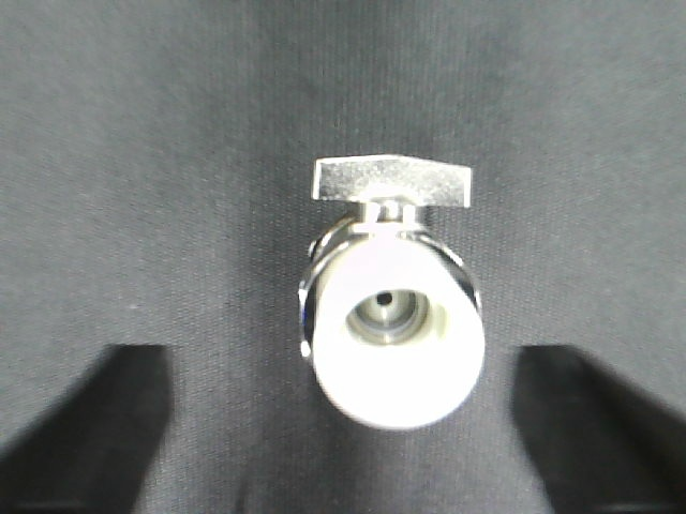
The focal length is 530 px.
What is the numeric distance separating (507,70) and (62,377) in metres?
0.219

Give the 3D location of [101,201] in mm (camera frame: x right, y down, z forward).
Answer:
(-96, -15, 212)

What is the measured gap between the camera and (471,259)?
217 millimetres

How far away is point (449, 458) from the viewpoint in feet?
0.768

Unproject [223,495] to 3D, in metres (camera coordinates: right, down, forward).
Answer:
(-0.053, 0.114, 0.237)

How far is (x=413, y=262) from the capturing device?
0.128 metres

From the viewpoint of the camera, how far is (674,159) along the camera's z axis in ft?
0.687

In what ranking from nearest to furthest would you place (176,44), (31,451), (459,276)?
(31,451) → (459,276) → (176,44)

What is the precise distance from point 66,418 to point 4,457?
11mm

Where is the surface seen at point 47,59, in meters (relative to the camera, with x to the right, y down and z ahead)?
(-0.112, -0.069, 0.203)

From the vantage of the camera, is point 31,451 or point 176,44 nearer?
point 31,451

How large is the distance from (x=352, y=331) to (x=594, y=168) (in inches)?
5.15

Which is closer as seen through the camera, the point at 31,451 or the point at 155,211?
the point at 31,451

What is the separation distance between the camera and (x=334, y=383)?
5.11 inches

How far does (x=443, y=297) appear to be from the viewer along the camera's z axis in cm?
12.5

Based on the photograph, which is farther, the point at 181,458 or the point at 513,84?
the point at 181,458

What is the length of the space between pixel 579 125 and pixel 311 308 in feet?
0.464

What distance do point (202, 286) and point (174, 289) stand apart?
11 millimetres

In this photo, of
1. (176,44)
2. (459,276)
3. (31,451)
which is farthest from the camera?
(176,44)

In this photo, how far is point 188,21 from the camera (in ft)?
0.655

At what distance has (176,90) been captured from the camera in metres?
0.204

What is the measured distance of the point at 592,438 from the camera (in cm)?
8.5

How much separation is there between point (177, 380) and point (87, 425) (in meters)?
0.101
